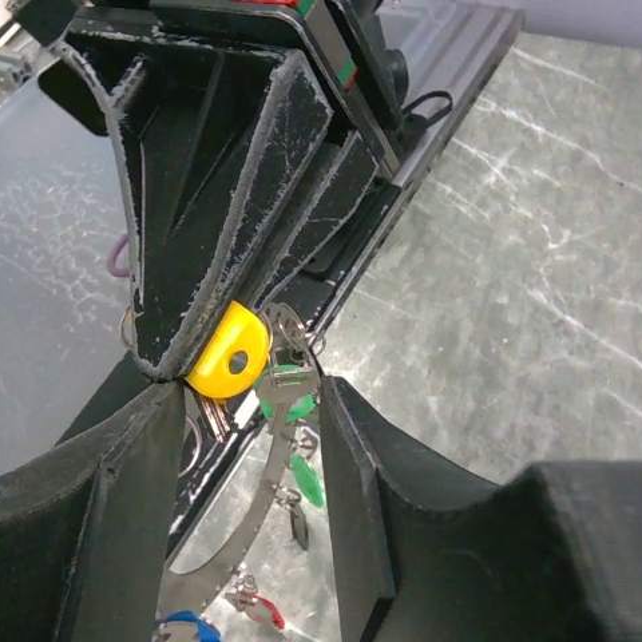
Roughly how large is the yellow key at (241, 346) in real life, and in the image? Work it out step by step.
Physical size ≈ 2.2 cm
Edges: (210, 397), (259, 317)
Size in pixels = √((259 - 210)² + (397 - 317)²) = 94 px
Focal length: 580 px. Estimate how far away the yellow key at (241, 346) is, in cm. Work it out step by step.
Distance = focal length × physical size / size in pixels = 580 × 2.2 / 94 = 13.6 cm
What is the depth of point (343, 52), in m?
0.139
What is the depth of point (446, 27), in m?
0.610
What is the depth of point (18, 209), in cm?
58.2
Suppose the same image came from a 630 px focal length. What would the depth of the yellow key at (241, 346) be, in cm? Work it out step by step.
Distance = focal length × physical size / size in pixels = 630 × 2.2 / 94 = 14.7 cm
